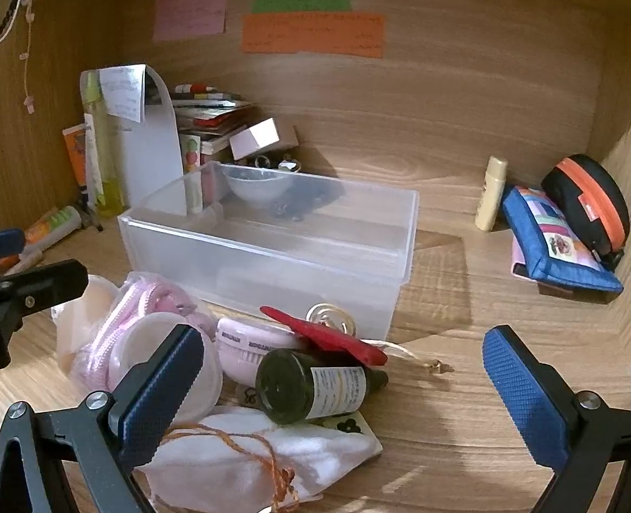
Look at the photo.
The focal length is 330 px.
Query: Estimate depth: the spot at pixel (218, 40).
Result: 41.8 cm
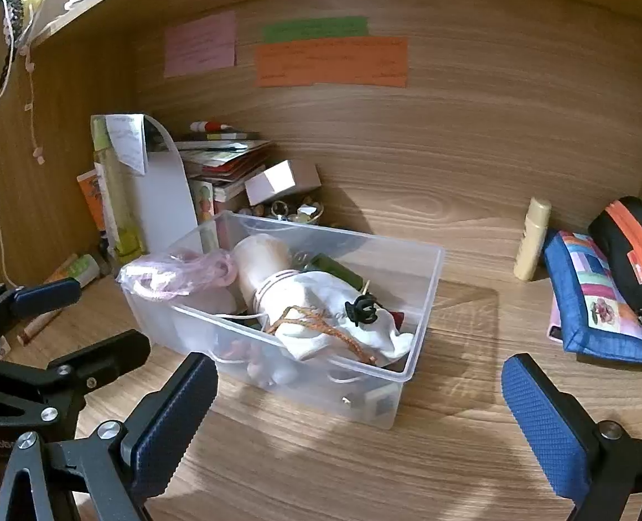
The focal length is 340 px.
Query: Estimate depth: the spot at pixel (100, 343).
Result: 12.5 cm
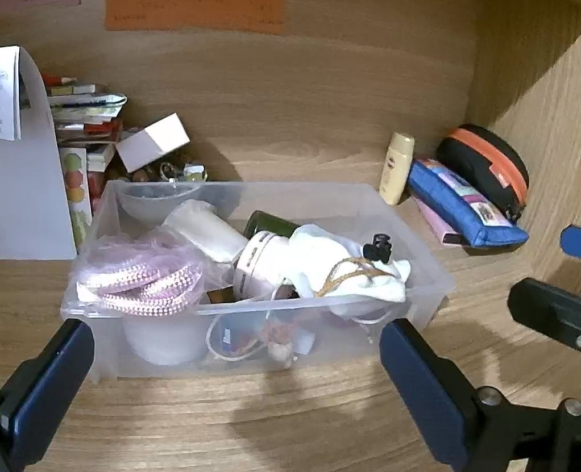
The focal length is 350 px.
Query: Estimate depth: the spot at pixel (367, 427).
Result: 21.1 cm
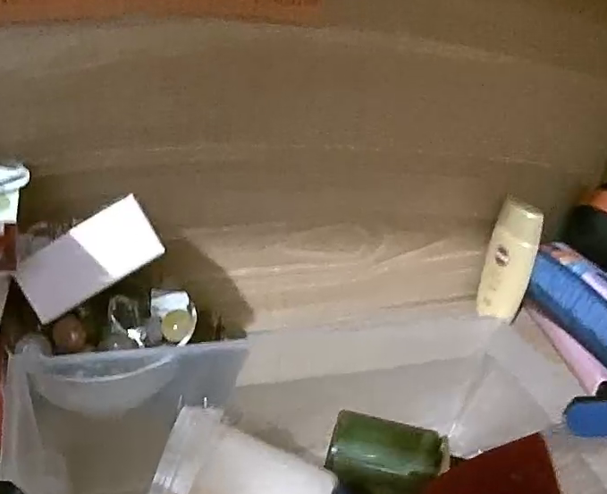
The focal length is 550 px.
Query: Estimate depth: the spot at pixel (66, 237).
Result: 24.7 cm
